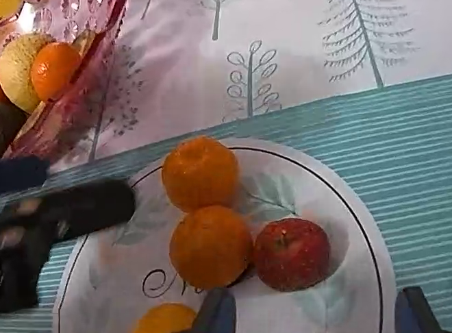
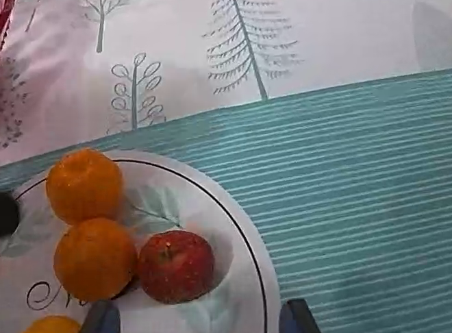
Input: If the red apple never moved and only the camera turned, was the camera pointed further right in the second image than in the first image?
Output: yes
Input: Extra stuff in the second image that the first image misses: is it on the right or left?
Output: right
